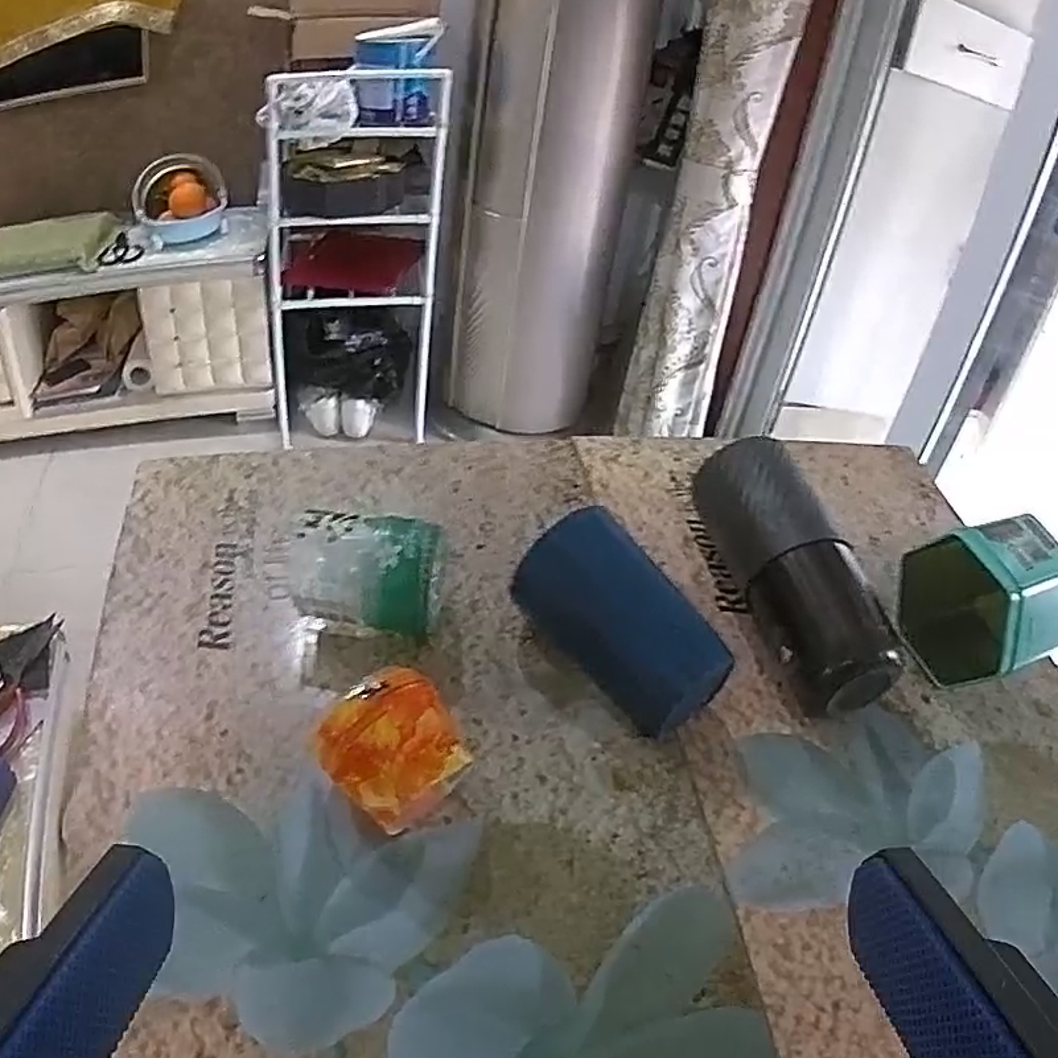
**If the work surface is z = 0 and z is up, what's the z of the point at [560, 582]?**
Around 5.9 cm

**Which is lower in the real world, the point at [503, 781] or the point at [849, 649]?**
The point at [503, 781]

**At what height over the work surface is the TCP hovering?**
Around 25.8 cm

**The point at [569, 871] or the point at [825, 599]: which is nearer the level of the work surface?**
The point at [569, 871]

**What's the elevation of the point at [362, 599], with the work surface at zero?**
Around 4.3 cm

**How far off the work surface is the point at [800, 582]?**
Around 6.2 cm

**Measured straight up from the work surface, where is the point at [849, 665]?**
Around 5.4 cm

